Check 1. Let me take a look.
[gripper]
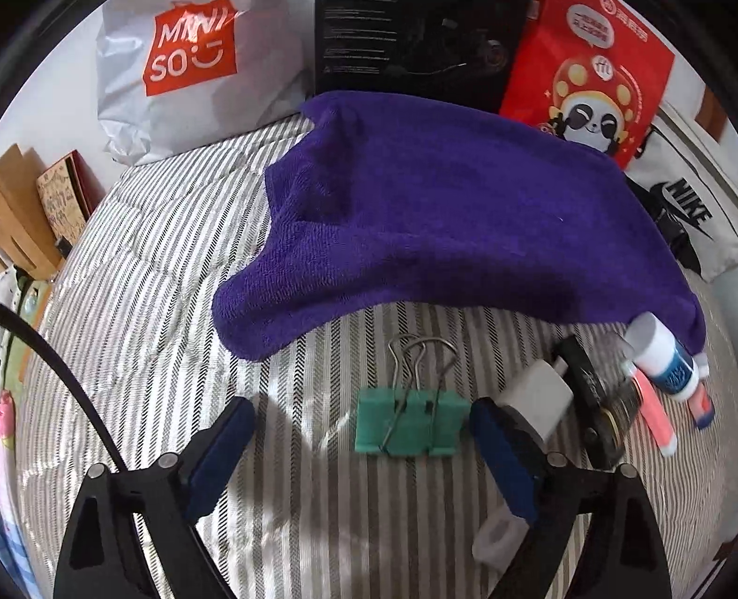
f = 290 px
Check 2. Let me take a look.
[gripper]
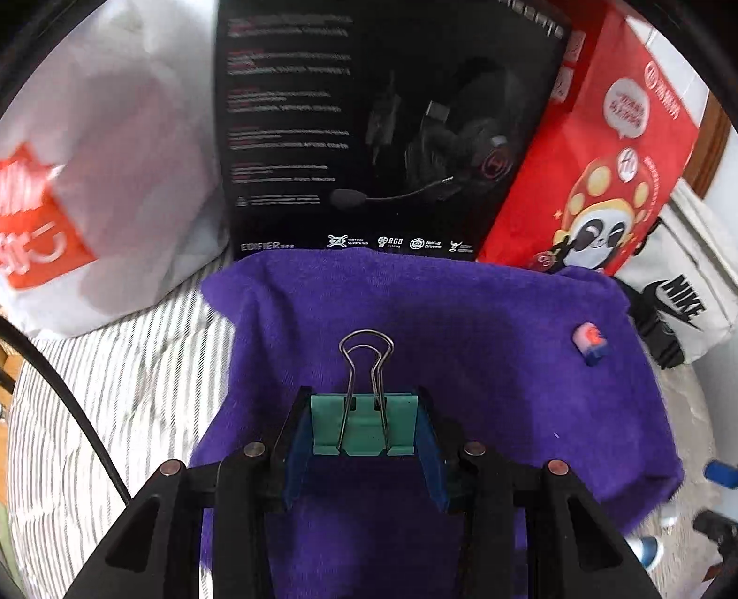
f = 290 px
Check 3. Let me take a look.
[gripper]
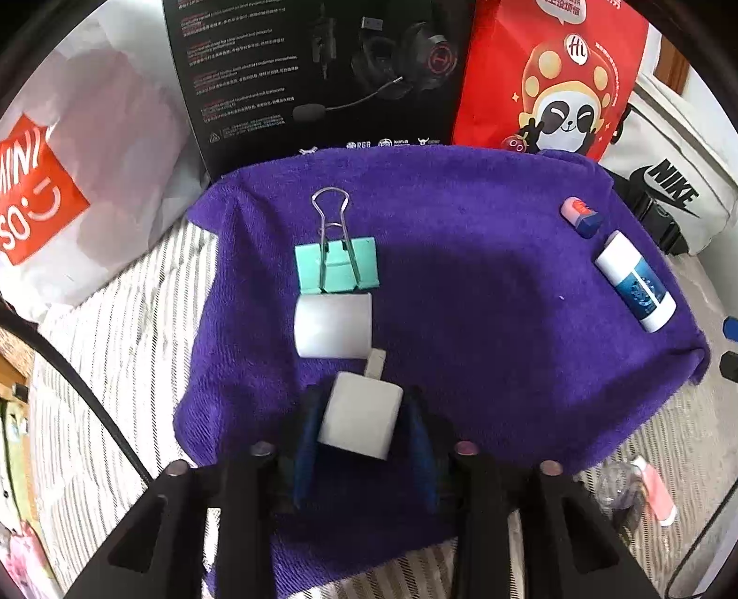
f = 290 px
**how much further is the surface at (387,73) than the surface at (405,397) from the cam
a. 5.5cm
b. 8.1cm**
a

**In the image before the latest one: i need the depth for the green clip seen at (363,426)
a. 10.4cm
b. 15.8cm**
a

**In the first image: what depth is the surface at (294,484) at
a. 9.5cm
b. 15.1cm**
a

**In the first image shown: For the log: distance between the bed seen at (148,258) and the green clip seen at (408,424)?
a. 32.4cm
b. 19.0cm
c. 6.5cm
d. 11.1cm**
b

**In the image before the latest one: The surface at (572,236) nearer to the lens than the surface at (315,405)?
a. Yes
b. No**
b

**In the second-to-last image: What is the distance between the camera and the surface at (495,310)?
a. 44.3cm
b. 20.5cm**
b

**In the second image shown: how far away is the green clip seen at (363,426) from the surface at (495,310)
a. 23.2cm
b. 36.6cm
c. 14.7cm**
c

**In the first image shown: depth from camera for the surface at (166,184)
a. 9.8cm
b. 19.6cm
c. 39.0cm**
b

